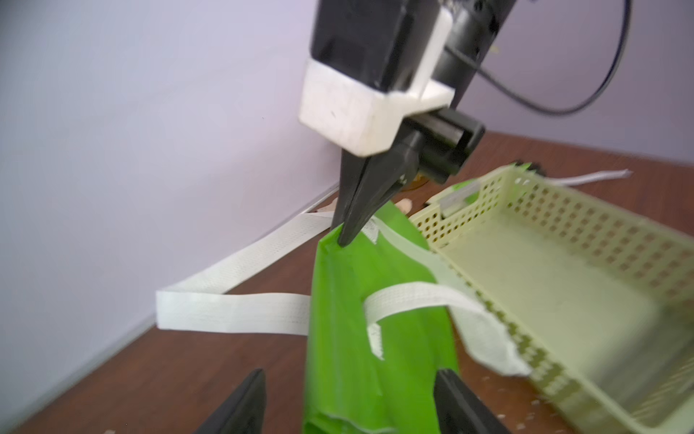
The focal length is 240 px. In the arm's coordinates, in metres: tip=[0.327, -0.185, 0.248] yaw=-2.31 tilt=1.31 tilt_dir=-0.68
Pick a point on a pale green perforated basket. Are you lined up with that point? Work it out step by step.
Pale green perforated basket: pixel (564, 210)
Going straight down, the gripper lands: below the image
Gap right in the image ≈ 0.282 m
Gap up in the image ≈ 0.245 m
Image right, in the arm's axes = (cos(yaw), sin(yaw)) = (cos(-2.31), sin(-2.31)) = (-0.674, -0.739)
Image up, in the arm's axes = (-sin(yaw), cos(yaw)) = (0.739, -0.674)
Move = gap right · image right + gap up · image up = 0.282 · (-0.674, -0.739) + 0.245 · (0.739, -0.674) = (-0.009, -0.374) m
Target = tip + move = (0.327, -0.185) + (-0.009, -0.374) = (0.318, -0.559) m
Length of the move = √((-0.009)² + (-0.374)²) = 0.374 m
Lined up (within 0.02 m)? 0.374 ≥ 0.02, so no
